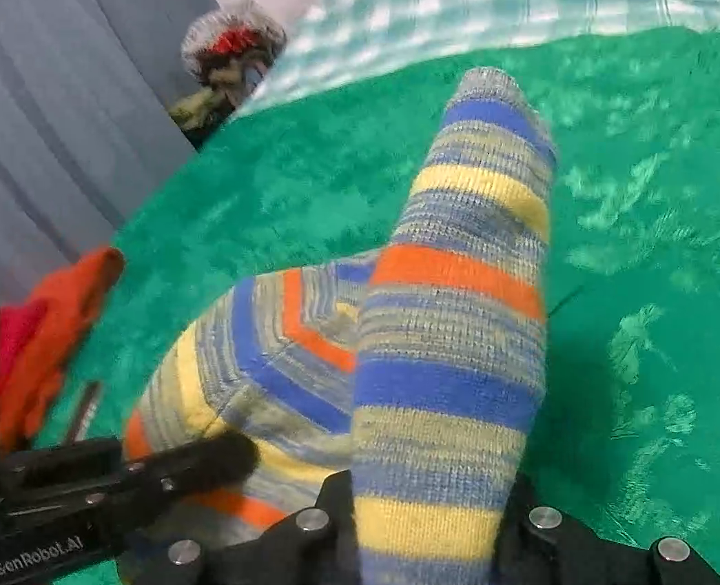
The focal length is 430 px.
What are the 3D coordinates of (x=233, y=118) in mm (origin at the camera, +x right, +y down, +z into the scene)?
(-423, -565, 1262)

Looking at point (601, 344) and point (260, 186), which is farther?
point (260, 186)

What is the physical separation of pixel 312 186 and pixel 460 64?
0.404 m

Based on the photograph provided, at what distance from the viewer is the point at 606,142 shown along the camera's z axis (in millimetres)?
317

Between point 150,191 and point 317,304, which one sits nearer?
point 317,304

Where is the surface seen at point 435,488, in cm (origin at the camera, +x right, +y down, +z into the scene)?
(1.2, 3.3, 6.5)

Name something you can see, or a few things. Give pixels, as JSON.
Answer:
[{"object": "sweater", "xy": [453, 337]}]

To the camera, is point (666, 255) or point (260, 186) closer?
point (666, 255)

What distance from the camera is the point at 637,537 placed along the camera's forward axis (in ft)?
0.406

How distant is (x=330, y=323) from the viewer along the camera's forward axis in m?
0.162

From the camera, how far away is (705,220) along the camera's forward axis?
20.7 cm

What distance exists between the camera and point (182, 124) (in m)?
1.828

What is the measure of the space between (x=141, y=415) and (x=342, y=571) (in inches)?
4.80

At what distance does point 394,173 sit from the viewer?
447 millimetres

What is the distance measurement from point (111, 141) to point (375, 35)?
127.1 cm

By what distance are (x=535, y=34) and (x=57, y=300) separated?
41.00 inches

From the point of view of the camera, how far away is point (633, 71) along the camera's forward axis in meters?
0.409

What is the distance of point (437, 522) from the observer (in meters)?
0.063
